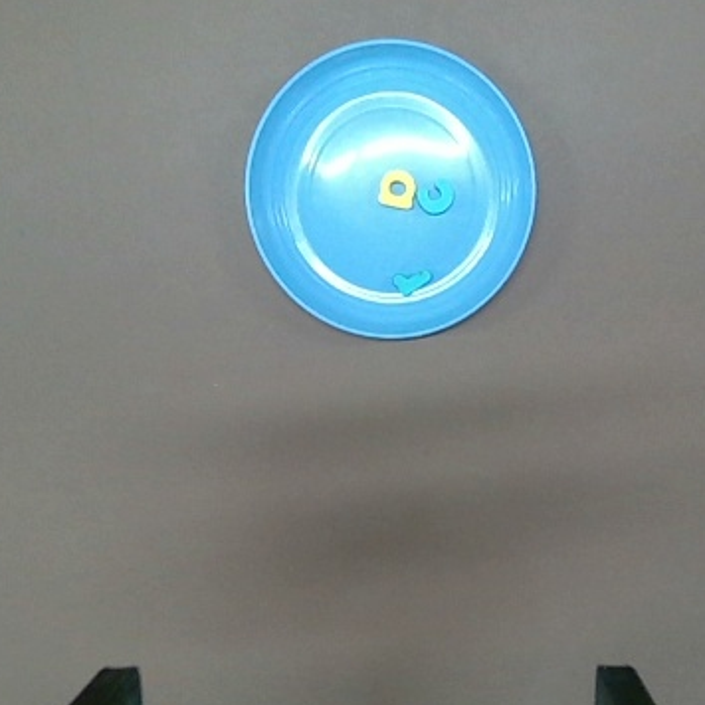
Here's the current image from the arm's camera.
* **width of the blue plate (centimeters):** 20.0
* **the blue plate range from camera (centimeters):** 54.1
